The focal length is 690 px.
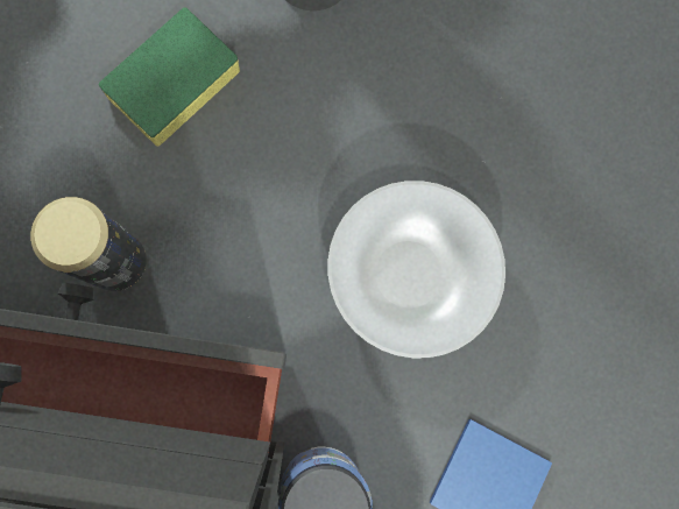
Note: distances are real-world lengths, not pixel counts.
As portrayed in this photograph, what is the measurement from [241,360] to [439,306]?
202 millimetres

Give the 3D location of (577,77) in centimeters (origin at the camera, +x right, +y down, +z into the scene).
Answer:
(22.7, -16.9, 66.3)

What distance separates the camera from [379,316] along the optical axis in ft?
1.983

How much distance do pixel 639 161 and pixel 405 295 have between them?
25.8 cm

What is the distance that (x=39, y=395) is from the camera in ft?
1.891

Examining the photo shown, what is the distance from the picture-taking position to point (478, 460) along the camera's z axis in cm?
59.2

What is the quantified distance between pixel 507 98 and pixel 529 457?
1.073 ft

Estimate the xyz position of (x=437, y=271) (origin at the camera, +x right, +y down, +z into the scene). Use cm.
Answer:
(8.8, 1.6, 62.0)

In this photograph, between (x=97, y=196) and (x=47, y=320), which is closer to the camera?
(x=47, y=320)

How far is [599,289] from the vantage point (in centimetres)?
63.1

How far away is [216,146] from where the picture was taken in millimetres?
630

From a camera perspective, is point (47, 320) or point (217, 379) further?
point (217, 379)

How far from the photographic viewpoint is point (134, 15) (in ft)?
2.117

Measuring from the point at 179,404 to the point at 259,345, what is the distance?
83 millimetres

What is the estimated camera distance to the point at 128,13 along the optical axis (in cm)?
64.5

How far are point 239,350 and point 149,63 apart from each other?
28.0cm

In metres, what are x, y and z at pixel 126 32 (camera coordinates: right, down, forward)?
(-0.199, -0.208, 0.642)

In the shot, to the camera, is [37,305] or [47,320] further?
[37,305]

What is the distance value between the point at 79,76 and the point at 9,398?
29.3 cm

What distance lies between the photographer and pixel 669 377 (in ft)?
2.040

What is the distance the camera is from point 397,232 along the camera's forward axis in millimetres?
622
